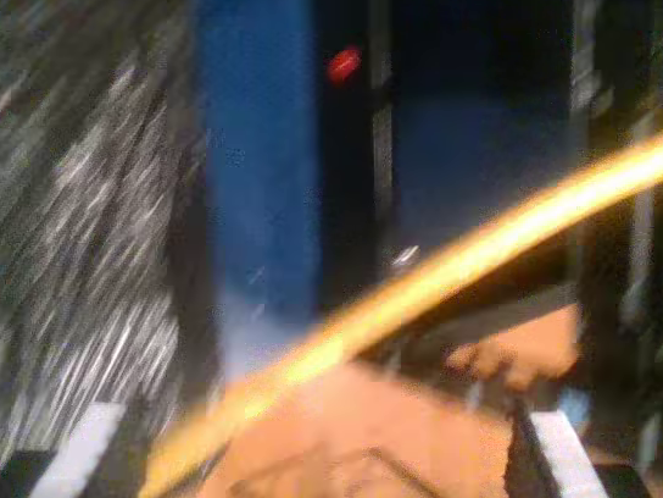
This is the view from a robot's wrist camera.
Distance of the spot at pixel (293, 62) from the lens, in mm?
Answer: 277 mm
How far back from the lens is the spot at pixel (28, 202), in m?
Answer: 0.211 m
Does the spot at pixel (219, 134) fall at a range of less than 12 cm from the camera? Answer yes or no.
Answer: no
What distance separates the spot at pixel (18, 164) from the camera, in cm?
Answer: 20.7 cm
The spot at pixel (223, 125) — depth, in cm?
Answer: 25.9 cm
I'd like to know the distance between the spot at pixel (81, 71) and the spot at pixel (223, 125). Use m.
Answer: 0.056 m
